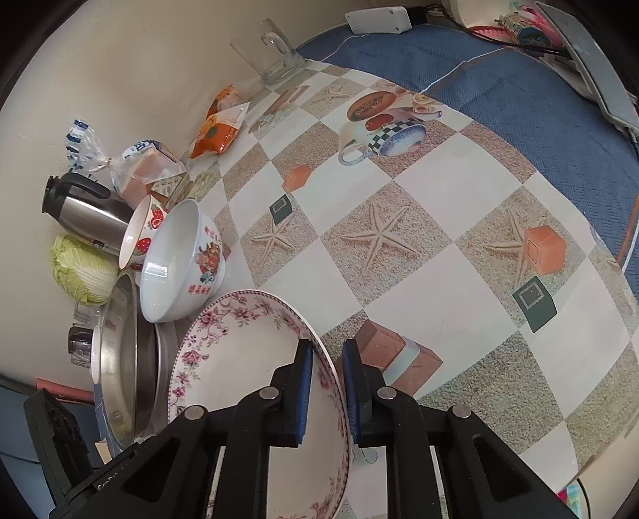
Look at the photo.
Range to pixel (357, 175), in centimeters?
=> 17.0 centimeters
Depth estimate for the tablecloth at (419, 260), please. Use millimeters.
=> 132 millimeters
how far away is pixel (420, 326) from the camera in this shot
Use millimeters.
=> 123 millimeters
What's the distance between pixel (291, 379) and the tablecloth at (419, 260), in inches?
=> 3.7 inches
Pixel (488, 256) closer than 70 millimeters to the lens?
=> no
